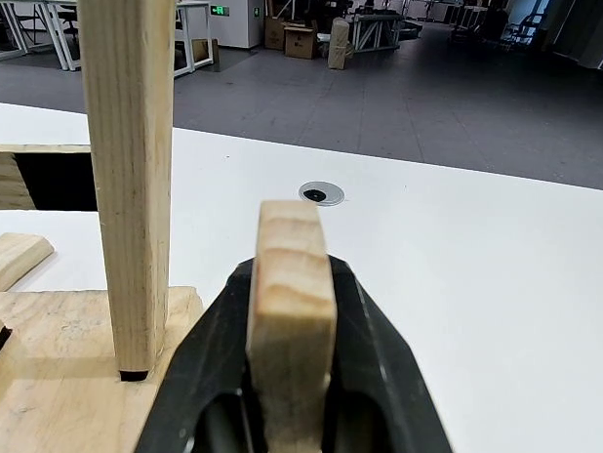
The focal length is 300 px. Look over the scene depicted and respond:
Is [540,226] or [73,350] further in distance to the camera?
[540,226]

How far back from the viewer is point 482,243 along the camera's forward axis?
31.9 cm

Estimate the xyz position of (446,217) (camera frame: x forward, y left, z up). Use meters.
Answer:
(0.352, -0.169, 0.010)

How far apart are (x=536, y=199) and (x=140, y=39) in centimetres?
46.9

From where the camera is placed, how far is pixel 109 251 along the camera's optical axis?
0.332 ft

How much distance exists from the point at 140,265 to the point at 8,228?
0.30 meters

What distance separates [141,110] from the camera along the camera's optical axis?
0.09 metres

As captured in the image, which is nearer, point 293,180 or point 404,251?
point 404,251

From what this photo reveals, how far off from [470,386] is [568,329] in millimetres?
112

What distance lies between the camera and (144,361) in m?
0.12

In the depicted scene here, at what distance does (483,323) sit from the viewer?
9.37 inches

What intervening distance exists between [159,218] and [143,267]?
0.02 metres

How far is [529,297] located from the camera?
26.4 centimetres

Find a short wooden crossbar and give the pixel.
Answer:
(291, 303)

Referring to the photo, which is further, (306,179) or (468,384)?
(306,179)

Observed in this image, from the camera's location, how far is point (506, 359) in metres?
0.21

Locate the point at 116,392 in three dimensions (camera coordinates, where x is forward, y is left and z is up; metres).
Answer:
(0.147, 0.095, -0.086)

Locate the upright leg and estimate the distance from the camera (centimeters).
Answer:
(132, 167), 9.1 centimeters

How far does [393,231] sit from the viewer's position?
32.4cm
